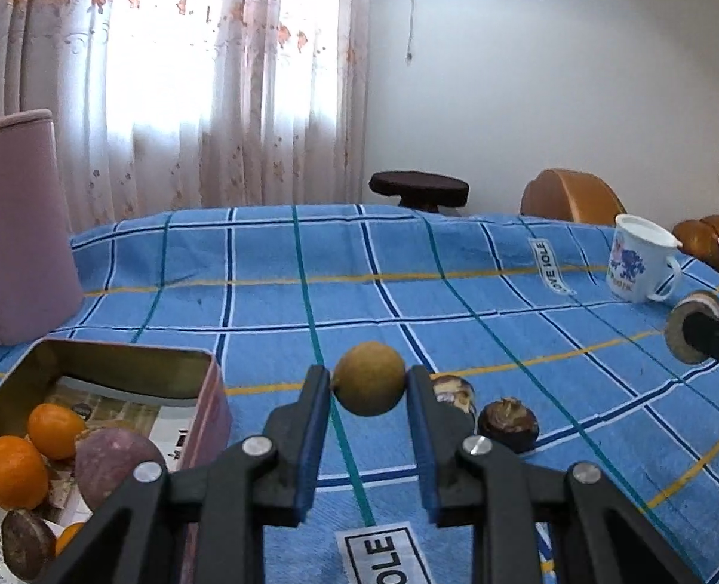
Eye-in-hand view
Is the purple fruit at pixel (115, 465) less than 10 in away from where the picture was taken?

yes

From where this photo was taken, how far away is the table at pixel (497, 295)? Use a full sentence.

Along the camera's viewing axis, the table at pixel (497, 295) is 15.0 in out.

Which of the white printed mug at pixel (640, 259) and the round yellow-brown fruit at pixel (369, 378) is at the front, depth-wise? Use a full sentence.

Between the round yellow-brown fruit at pixel (369, 378) and the white printed mug at pixel (640, 259), the nearer to the camera turns out to be the round yellow-brown fruit.

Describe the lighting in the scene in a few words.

Daylight through a bright, curtained window

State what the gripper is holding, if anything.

A round yellow-brown item

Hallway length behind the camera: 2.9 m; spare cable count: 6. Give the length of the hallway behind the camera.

2.9 m

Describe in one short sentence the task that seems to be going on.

Round produce-like items seem to be being picked up and sorted on a table.

